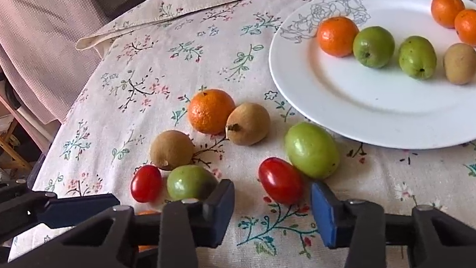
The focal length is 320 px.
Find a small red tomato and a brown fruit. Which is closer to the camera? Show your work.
Small red tomato: at (281, 180), depth ≈ 16.3 cm
Brown fruit: at (248, 125), depth ≈ 19.5 cm
Comparison: 16.3 < 19.5
Answer: small red tomato
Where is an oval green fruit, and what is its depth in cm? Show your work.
Pixel: (311, 148)
Opposite edges: (287, 131), (336, 169)
Size in pixels = √((336 − 287)² + (169 − 131)²) = 62 px
Actual size ≈ 3.4 cm
Depth = focal length × actual size ÷ size in pixels = 320 × 3.4 ÷ 62 = 17.5 cm
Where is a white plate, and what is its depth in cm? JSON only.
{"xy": [386, 108], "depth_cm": 19.3}
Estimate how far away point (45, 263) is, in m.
0.05
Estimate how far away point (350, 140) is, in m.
0.19
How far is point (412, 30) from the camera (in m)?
0.24
